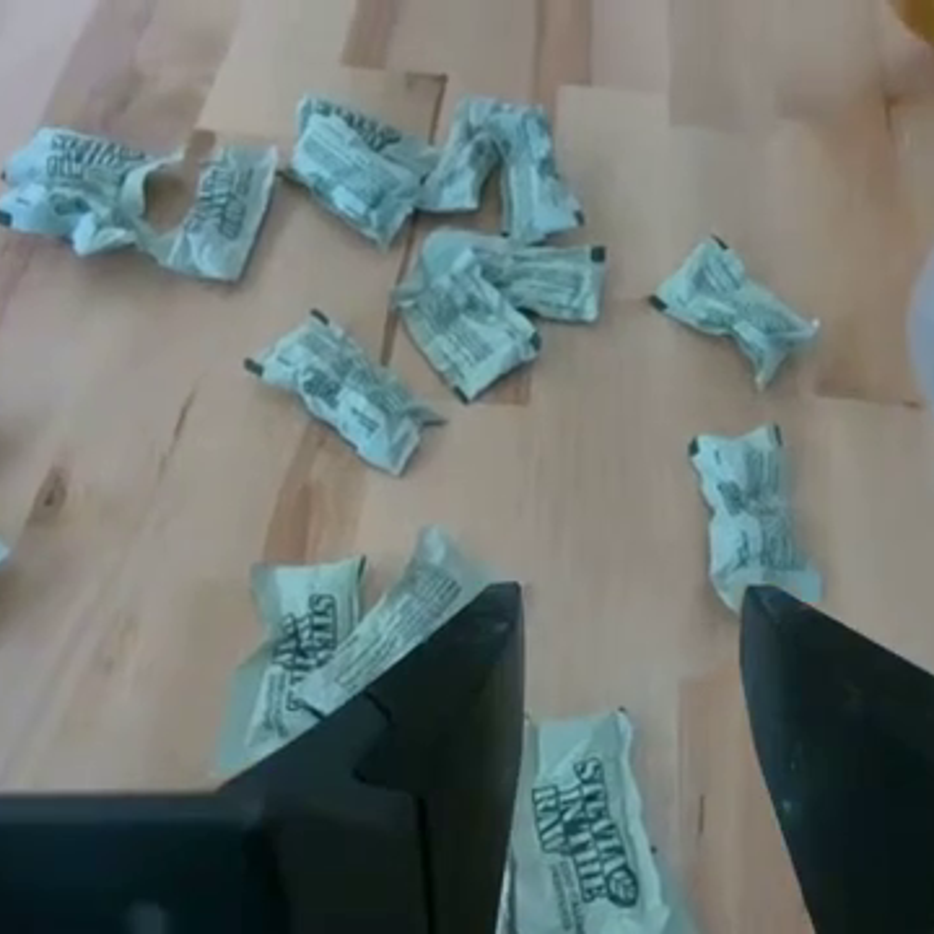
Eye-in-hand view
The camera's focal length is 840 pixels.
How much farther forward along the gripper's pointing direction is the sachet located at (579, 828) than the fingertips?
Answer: 0.053 m
